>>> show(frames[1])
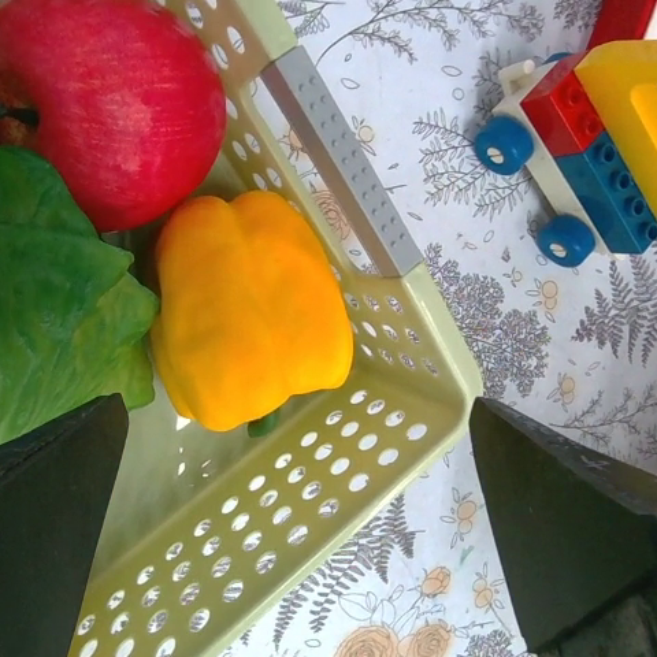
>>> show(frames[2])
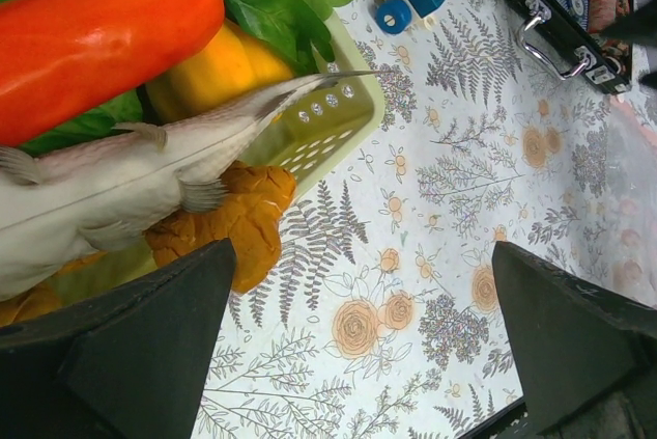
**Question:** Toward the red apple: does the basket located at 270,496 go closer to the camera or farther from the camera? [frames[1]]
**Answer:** closer

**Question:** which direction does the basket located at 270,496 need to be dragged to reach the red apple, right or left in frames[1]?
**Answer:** left

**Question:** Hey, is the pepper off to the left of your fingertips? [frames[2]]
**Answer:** Yes

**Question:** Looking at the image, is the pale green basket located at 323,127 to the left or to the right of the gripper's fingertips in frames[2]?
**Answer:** left

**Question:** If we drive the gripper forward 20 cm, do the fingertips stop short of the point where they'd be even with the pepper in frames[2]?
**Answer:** No

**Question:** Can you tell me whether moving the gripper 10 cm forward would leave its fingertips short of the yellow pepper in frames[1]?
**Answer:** No

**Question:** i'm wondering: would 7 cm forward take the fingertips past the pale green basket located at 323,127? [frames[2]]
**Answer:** No

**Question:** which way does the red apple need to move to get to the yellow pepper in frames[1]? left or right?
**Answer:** right

